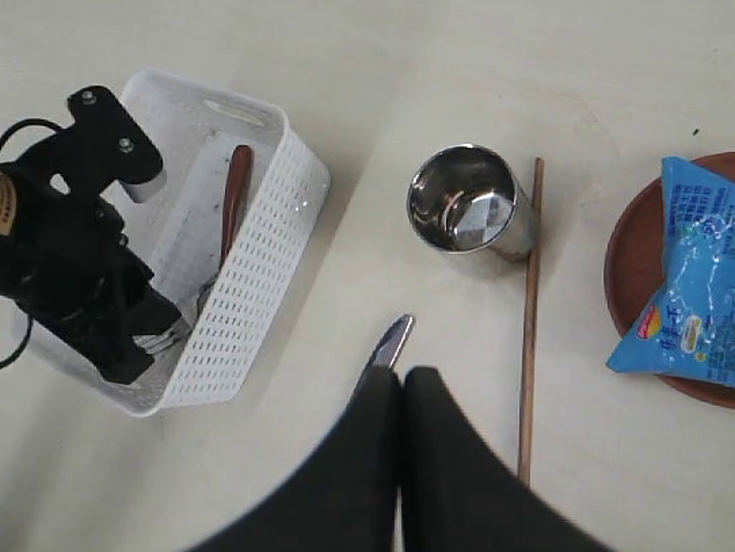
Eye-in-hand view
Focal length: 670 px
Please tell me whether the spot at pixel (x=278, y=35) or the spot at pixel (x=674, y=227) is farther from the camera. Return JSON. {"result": "spot at pixel (x=278, y=35)"}
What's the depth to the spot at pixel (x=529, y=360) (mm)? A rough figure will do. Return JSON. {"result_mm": 429}
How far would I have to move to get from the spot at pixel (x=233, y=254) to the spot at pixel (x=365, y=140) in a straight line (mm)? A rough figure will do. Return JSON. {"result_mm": 152}
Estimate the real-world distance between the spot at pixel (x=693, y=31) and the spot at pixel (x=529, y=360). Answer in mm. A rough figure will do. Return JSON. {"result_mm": 240}
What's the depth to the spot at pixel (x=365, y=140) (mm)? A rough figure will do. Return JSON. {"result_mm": 510}
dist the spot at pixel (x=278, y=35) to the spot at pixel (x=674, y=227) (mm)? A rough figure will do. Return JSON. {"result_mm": 360}
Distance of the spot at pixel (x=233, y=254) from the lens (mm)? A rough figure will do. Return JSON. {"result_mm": 419}
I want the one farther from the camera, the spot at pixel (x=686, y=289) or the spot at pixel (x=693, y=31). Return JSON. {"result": "spot at pixel (x=693, y=31)"}
